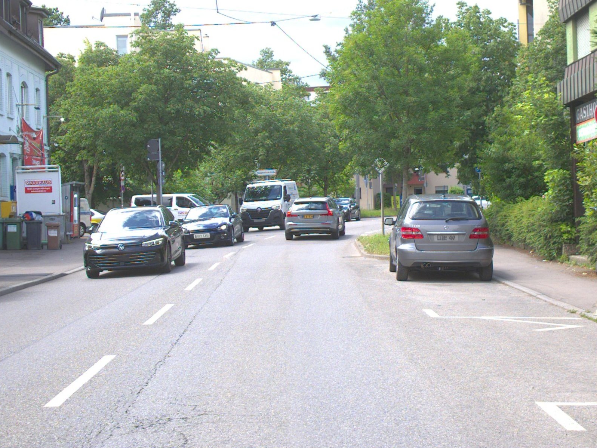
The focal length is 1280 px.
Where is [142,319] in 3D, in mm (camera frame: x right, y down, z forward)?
(-1931, 1170, 15867)

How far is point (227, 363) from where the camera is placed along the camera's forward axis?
11518 mm

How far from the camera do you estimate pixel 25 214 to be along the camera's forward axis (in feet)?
140

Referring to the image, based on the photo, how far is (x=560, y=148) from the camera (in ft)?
90.9

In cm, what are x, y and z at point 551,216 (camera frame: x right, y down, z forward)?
(548, -16, 2774)

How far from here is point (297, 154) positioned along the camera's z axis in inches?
3071

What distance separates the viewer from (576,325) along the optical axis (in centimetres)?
1503

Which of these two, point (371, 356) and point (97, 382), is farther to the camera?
point (371, 356)

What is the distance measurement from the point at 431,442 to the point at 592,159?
16634 mm

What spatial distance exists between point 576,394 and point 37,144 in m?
41.8

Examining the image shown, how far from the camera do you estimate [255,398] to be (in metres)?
9.49

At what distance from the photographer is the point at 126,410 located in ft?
29.7

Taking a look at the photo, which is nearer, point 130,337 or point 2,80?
point 130,337

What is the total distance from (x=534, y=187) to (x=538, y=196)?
1.72 feet

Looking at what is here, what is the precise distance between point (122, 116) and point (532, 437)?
4730 cm

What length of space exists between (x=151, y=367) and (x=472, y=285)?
11016 mm

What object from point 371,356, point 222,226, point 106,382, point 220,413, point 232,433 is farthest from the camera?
point 222,226

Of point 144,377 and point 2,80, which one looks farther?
point 2,80

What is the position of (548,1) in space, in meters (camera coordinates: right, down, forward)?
(10.78, -9.54, 55.30)

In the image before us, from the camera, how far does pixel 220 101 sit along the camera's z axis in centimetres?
5644

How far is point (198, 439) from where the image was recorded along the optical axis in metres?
7.93

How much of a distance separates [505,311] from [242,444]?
964 cm

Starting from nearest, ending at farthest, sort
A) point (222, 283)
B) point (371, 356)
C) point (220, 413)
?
point (220, 413) < point (371, 356) < point (222, 283)
